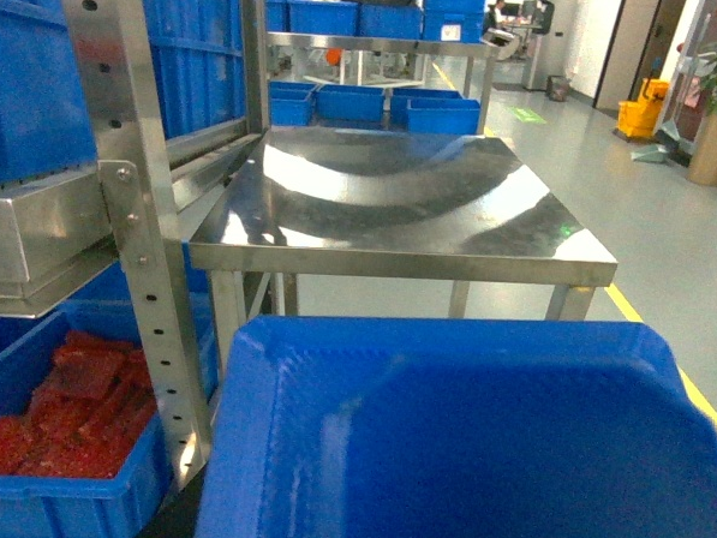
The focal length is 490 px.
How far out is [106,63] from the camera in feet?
1.429

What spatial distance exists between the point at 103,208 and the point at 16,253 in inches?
4.76

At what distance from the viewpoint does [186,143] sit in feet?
2.450

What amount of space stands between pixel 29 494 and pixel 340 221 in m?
0.522

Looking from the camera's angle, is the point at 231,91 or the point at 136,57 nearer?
the point at 136,57

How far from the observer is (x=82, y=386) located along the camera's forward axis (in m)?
0.917

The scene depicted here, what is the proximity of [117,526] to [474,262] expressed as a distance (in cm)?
58.0

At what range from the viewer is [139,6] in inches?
17.63

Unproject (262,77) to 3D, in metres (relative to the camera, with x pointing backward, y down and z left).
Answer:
(-1.049, -0.410, 0.205)

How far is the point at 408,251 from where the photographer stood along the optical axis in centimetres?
61.9

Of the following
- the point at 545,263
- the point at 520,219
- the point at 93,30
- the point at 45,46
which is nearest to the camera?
the point at 93,30

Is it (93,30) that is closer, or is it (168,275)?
(93,30)

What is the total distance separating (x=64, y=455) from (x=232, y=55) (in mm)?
825

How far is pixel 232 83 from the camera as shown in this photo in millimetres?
1087

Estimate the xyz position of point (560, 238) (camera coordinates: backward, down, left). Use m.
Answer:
(-0.673, -0.043, -0.282)

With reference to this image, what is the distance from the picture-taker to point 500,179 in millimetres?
888

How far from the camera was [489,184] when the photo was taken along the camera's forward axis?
86.4cm

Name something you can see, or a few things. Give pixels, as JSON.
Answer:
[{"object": "blue crate", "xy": [454, 449]}]
